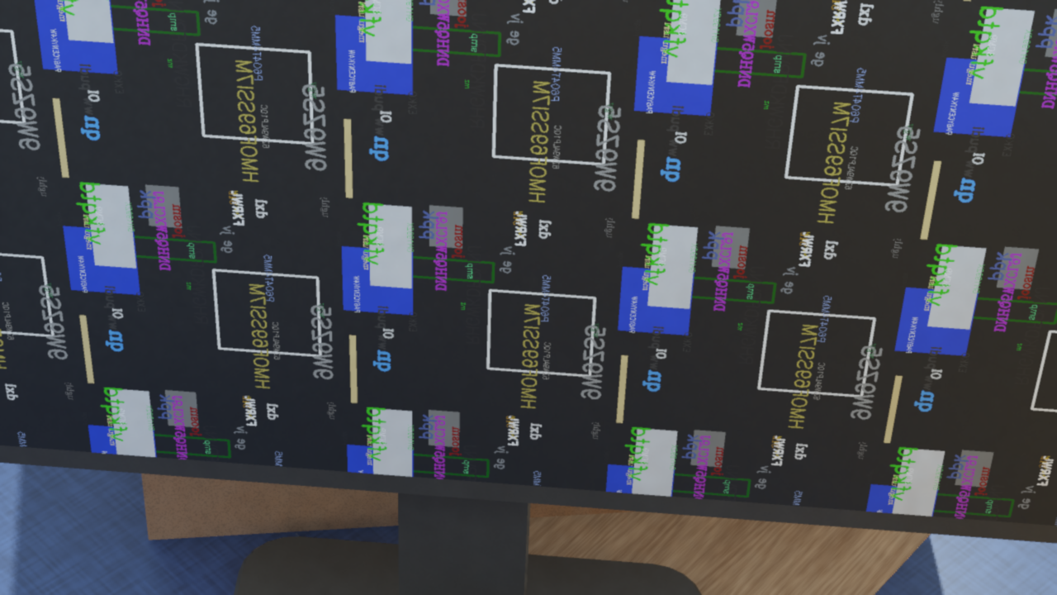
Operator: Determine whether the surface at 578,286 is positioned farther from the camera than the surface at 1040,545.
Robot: No.
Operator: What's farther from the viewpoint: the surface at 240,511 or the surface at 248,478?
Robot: The surface at 240,511.
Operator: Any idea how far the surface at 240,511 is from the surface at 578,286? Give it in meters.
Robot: 0.306 metres.
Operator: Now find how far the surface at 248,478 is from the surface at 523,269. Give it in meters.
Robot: 0.169 metres.
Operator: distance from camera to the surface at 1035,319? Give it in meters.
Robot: 0.932 metres.
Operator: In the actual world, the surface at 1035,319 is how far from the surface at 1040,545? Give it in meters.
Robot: 0.296 metres.
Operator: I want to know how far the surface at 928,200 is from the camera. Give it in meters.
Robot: 0.897 metres.
